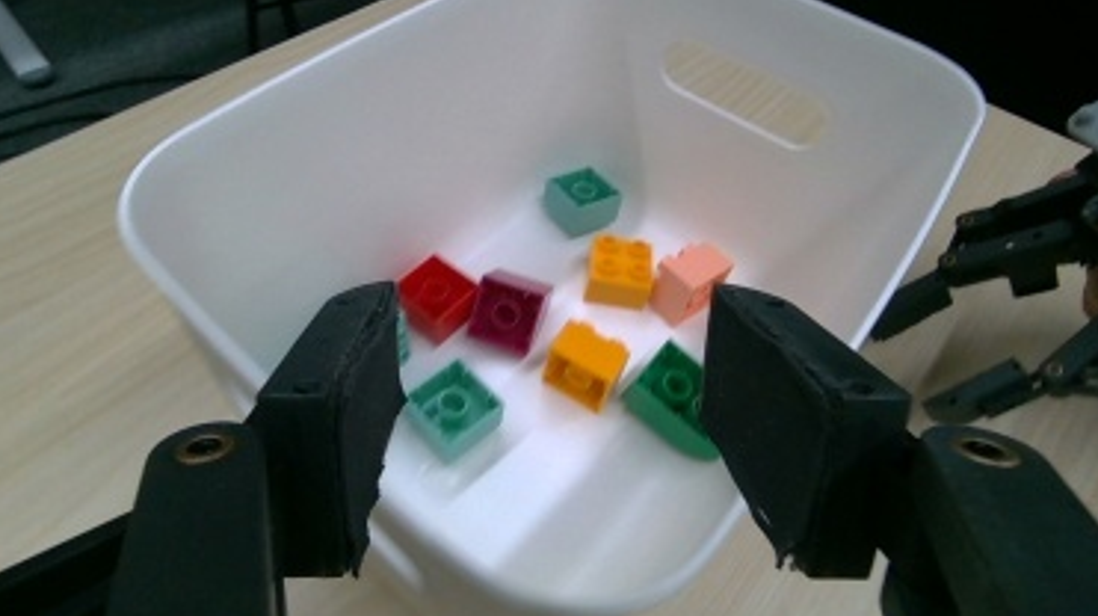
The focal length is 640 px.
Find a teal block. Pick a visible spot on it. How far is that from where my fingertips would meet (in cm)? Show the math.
Where the fingertips would meet: at (554, 345), depth: about 11.4 cm
Teal block: at (454, 410), depth: about 28.2 cm
Forward = object depth - fingertip depth = 28.2 - 11.4 = 16.8 cm
Right of the fingertips: about -3.0 cm
Down from the fingertips: about 4.0 cm
Total distance = sqrt(forward^2 + right^2 + down^2) = sqrt(16.8^2 + (-3.0)^2 + 4.0^2) = 17.5 cm
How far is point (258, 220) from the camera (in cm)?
22.6
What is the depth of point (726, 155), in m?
0.325
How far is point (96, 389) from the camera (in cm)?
29.7
